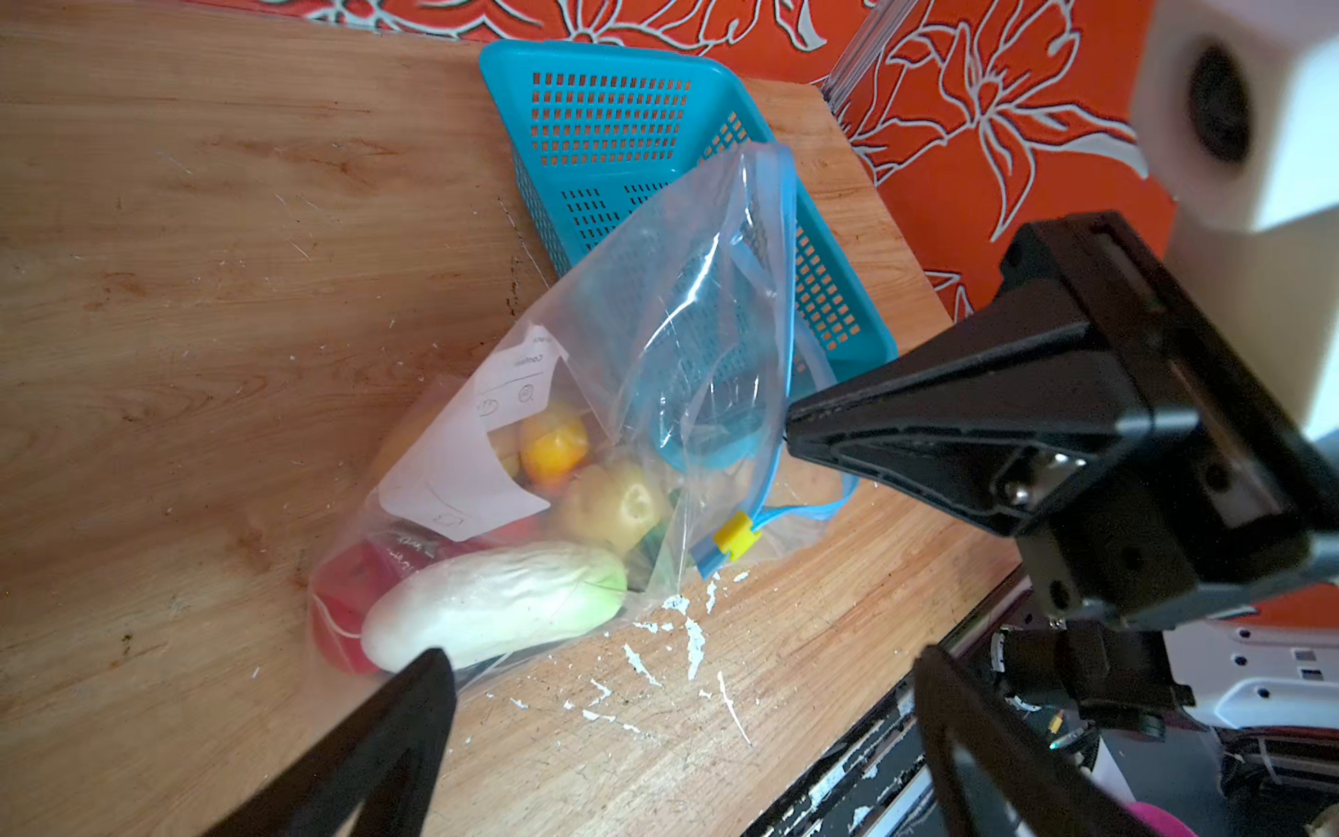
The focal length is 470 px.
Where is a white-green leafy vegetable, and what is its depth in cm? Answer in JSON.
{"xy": [490, 602], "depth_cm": 20.9}
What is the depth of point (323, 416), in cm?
31.5
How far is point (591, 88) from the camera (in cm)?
42.3
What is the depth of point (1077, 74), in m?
0.567
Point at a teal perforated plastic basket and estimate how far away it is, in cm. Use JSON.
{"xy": [616, 117], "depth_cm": 45.6}
